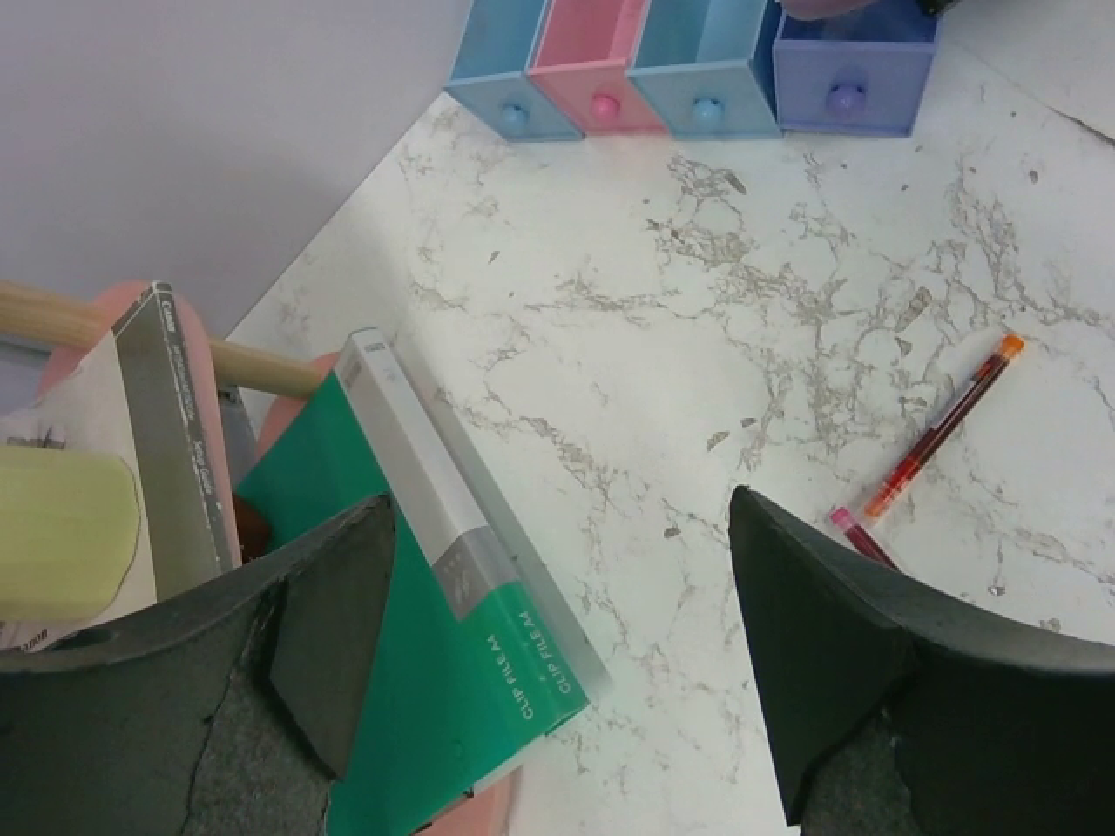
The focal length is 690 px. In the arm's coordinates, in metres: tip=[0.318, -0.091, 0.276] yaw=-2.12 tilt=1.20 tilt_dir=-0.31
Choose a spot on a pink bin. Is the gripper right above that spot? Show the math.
Pink bin: at (589, 35)
Spot straight below the gripper: (820, 556)
Offset right in the picture ≈ -0.107 m
Offset up in the picture ≈ 0.349 m
Picture right, in the arm's axes = (cos(yaw), sin(yaw)) = (cos(-2.12), sin(-2.12)) = (-0.522, -0.853)
Picture up, in the arm's axes = (-sin(yaw), cos(yaw)) = (0.853, -0.522)
Move = offset right × picture right + offset up × picture up = -0.107 × (-0.522, -0.853) + 0.349 × (0.853, -0.522) = (0.354, -0.091) m
New position = tip + move = (0.318, -0.091) + (0.354, -0.091) = (0.672, -0.182) m
Length of the move = √(0.354² + (-0.091)²) = 0.366 m
Lined up (within 0.02 m)? 0.366 ≥ 0.02, so no
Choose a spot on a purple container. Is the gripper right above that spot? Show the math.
Purple container: at (849, 70)
Spot straight below the gripper: (820, 556)
Offset right in the picture ≈ 0.052 m
Offset up in the picture ≈ 0.231 m
Picture right, in the arm's axes = (cos(yaw), sin(yaw)) = (cos(-2.12), sin(-2.12)) = (-0.522, -0.853)
Picture up, in the arm's axes = (-sin(yaw), cos(yaw)) = (0.853, -0.522)
Move = offset right × picture right + offset up × picture up = 0.052 × (-0.522, -0.853) + 0.231 × (0.853, -0.522) = (0.170, -0.165) m
New position = tip + move = (0.318, -0.091) + (0.170, -0.165) = (0.488, -0.256) m
Length of the move = √(0.170² + (-0.165)²) = 0.237 m
Lined up (within 0.02 m)? 0.237 ≥ 0.02, so no
